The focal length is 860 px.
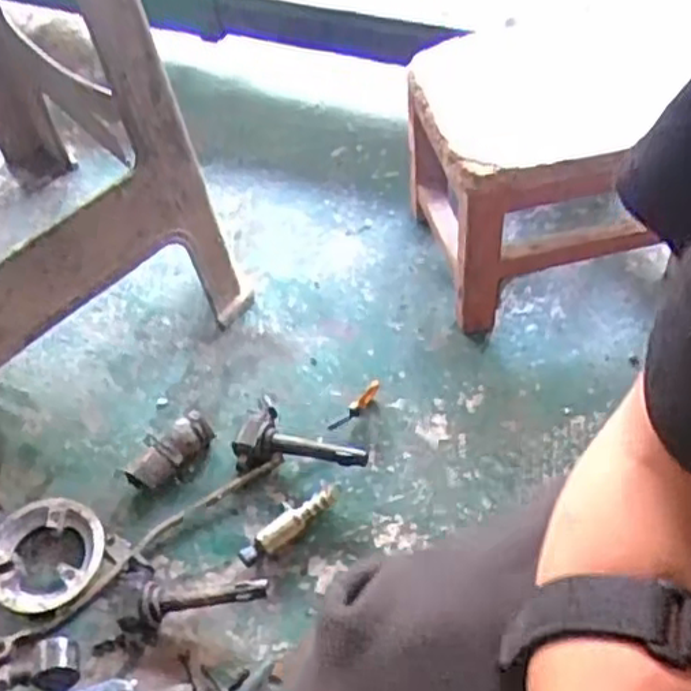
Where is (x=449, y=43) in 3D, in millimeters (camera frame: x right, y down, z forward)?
(126, -366, 1066)

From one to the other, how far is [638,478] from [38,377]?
33.03 inches

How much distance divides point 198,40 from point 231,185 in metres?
0.303

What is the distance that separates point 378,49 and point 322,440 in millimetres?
646

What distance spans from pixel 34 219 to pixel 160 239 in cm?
35.9

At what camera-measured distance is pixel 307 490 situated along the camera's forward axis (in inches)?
35.54

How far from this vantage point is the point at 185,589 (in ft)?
2.683

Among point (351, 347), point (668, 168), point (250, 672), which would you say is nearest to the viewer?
point (668, 168)

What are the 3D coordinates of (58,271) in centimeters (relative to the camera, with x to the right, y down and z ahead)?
(-28.0, -7.2, 83.2)

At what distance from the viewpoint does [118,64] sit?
76.1cm

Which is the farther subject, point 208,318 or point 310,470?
point 208,318

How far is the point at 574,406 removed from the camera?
3.104 feet

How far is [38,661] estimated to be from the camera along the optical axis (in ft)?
2.508

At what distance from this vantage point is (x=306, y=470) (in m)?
0.902

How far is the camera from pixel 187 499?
34.90 inches

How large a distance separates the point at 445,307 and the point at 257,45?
0.578m

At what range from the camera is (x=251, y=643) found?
800mm

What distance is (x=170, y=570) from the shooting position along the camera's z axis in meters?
0.850

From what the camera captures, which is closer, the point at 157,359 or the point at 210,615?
the point at 210,615

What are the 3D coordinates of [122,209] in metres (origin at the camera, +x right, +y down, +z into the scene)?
(-0.219, -0.132, 0.842)

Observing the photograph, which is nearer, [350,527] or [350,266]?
[350,527]

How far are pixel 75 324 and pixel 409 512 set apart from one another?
0.468m

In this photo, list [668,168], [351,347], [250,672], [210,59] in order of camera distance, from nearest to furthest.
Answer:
[668,168] → [250,672] → [351,347] → [210,59]
